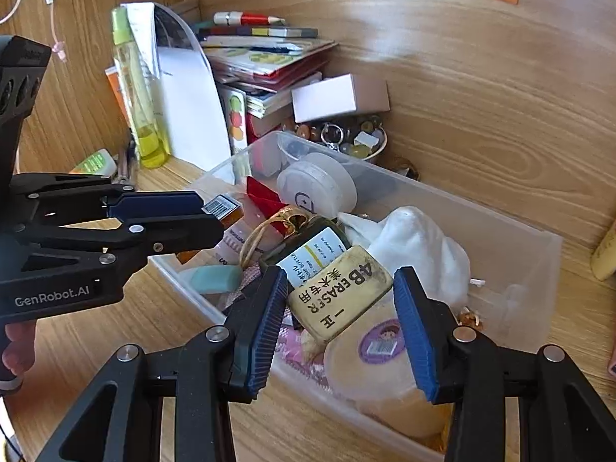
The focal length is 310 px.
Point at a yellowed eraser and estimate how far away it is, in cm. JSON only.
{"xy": [333, 299], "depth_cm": 11.7}
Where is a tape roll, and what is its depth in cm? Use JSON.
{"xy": [366, 362], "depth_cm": 13.0}
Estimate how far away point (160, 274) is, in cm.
24.2
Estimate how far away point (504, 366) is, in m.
0.066
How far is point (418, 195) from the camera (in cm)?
22.3
